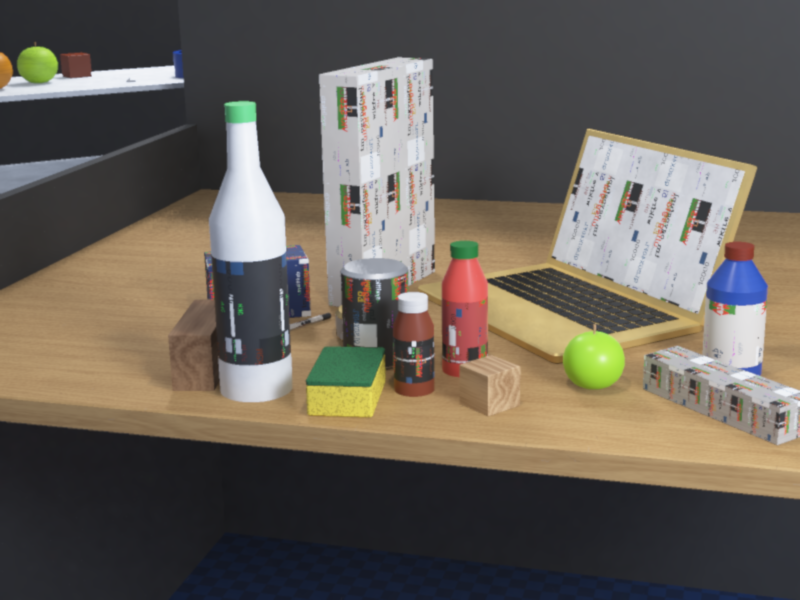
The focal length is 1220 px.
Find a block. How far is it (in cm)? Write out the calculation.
Location: (195, 349)
Opposite edges: (169, 348), (216, 344)
Apparent size = √((216 - 169)² + (348 - 344)²) = 47 px
Real size ≈ 5.0 cm
Distance = focal length · real size / apparent size = 1220 · 5.0 / 47 = 129.8 cm
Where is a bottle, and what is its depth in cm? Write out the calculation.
Location: (736, 310)
Opposite edges: (705, 305), (765, 309)
Apparent size = √((765 - 705)² + (309 - 305)²) = 60 px
Real size ≈ 6.1 cm
Distance = focal length · real size / apparent size = 1220 · 6.1 / 60 = 124.0 cm
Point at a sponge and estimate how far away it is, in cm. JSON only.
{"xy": [346, 382], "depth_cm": 119.6}
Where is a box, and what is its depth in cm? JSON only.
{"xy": [724, 393], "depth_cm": 116.6}
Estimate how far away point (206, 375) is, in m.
1.279
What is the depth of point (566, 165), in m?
2.069
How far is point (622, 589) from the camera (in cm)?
223.5
